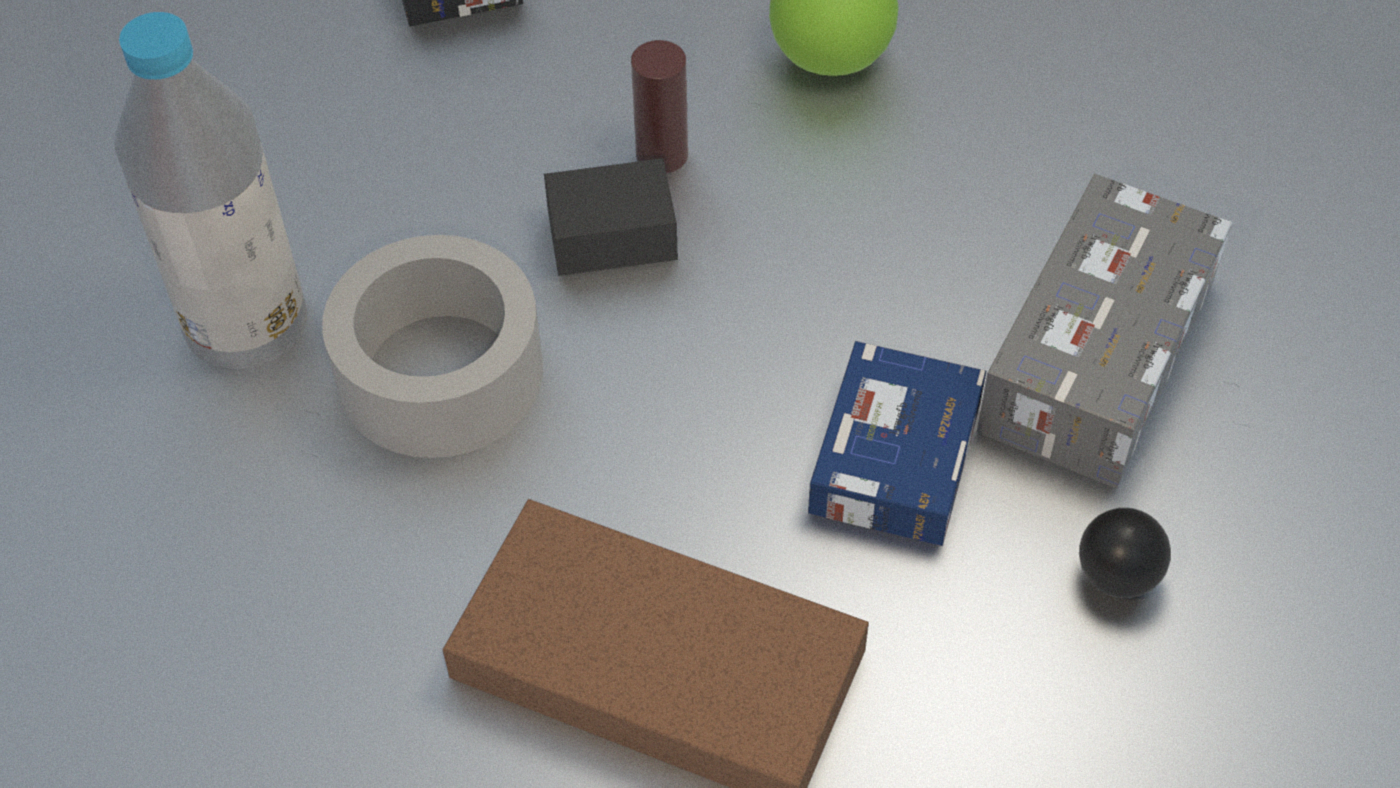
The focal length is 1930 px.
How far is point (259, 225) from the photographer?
3.098ft

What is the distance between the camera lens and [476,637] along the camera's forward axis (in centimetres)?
88.4

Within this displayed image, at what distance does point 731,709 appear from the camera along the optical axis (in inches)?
33.90

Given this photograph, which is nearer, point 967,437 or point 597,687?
point 597,687

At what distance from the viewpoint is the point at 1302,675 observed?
2.954 feet

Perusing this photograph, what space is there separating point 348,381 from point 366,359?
14 mm

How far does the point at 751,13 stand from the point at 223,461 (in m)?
0.42

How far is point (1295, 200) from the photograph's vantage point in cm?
107.3

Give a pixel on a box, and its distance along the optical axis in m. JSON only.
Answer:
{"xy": [1102, 329], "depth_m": 0.955}

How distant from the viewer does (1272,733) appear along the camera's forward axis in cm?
88.3

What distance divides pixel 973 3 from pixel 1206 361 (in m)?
0.29

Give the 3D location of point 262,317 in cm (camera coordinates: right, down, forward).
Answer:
(-22.3, -3.9, 98.7)

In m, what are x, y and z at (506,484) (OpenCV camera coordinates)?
(-0.097, 0.045, 0.968)

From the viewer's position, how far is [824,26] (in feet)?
3.56

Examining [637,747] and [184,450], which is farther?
[184,450]

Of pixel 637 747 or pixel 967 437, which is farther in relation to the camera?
pixel 967 437

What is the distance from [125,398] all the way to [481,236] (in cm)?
20.8

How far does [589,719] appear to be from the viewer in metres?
0.88
